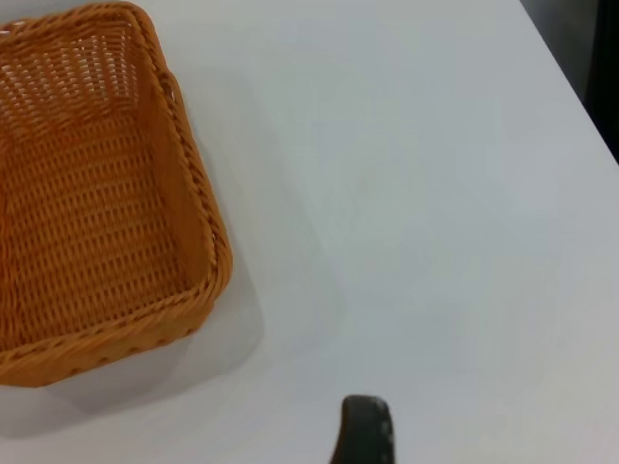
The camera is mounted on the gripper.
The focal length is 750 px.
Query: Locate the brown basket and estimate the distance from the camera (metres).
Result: (56,187), 0.617 m
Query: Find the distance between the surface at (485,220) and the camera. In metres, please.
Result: 0.572 m
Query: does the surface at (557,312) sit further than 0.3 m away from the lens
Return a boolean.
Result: true
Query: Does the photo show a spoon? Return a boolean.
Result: false
